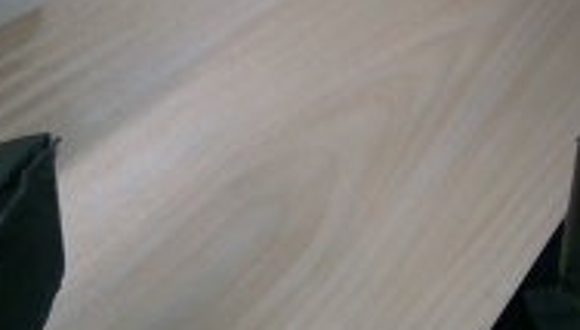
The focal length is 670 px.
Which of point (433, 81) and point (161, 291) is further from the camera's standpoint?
point (433, 81)

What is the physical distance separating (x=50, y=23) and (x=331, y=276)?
10.1 centimetres

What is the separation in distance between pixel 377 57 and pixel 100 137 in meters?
0.094

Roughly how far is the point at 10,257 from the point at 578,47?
23.1 cm

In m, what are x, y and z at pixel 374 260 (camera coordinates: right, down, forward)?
(0.022, 0.025, 0.180)

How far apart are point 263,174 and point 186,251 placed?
0.102 ft

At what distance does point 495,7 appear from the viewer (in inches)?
9.72

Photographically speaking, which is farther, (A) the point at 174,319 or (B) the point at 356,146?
(B) the point at 356,146

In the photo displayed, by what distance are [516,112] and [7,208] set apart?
18.5cm

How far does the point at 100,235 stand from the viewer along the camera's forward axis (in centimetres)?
15.7

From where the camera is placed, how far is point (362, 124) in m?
0.200

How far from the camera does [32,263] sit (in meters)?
0.083

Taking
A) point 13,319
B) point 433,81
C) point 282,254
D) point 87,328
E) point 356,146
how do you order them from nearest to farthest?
point 13,319 → point 87,328 → point 282,254 → point 356,146 → point 433,81

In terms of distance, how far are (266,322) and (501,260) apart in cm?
7.4

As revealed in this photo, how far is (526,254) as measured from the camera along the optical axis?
19.8 centimetres

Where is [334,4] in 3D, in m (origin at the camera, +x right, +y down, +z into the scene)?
(0.015, -0.053, 0.220)

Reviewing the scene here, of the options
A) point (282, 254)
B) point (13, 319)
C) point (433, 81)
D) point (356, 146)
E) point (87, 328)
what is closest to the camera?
point (13, 319)

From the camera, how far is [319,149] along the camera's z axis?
0.624 feet

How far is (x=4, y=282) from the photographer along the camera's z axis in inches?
2.99

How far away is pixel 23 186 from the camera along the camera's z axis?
0.079m

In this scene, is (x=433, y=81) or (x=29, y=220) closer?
(x=29, y=220)

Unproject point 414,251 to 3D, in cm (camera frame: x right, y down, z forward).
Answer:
(3.4, 2.3, 18.6)

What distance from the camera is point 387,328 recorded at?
17.2cm
